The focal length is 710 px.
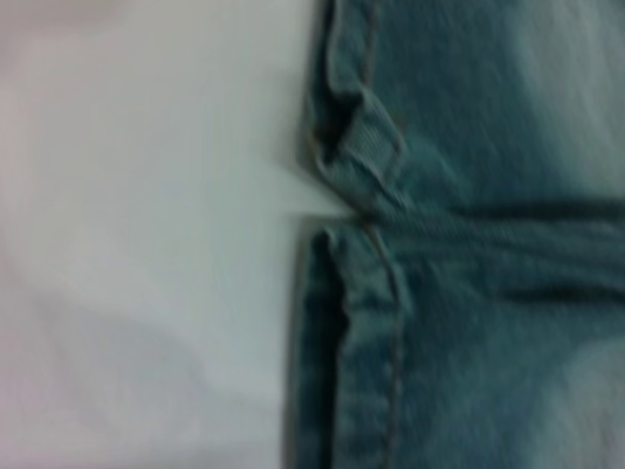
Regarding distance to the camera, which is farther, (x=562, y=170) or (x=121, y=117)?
(x=562, y=170)

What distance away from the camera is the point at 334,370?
0.595 feet

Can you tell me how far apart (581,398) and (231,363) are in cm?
14.9

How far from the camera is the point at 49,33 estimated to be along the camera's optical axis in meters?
0.14

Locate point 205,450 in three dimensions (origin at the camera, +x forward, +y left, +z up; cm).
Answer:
(15.9, 2.4, -4.8)

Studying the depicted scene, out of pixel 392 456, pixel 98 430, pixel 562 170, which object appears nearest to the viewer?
pixel 98 430

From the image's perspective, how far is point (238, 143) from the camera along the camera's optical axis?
0.17 meters

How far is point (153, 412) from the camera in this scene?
152 millimetres

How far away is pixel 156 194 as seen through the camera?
0.16 meters

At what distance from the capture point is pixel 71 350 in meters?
0.14

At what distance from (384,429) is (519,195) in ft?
0.33

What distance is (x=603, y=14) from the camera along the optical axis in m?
0.29

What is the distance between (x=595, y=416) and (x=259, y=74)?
0.585 ft

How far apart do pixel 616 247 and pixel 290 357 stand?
0.377 feet

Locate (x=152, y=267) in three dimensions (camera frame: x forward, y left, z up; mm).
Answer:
(154, 34, -7)

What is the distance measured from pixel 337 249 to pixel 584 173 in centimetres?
13.4

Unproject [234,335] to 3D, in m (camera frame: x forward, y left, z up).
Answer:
(0.166, 0.018, -0.024)

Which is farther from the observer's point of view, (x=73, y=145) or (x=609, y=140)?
(x=609, y=140)

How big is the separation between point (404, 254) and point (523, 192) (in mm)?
72

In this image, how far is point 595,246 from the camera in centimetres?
22.0

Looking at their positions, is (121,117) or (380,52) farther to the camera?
(380,52)

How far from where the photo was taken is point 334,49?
0.19 m

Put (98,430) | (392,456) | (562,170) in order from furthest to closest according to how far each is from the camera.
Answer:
(562,170) > (392,456) > (98,430)
